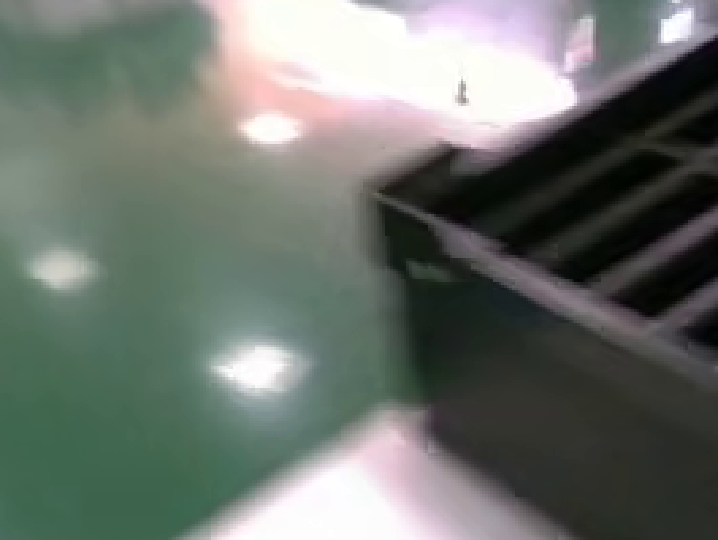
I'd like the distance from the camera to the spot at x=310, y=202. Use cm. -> It's roughly 262.6 cm from the lens.
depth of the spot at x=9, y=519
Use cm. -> I'd say 187.7 cm.
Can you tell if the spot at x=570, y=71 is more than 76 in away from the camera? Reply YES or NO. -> YES
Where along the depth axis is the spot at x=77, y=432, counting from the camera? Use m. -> I'd estimate 2.057 m.
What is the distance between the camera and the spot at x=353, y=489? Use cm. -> Its depth is about 59.7 cm.
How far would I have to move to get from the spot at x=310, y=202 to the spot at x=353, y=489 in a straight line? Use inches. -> The distance is about 80.8 in.
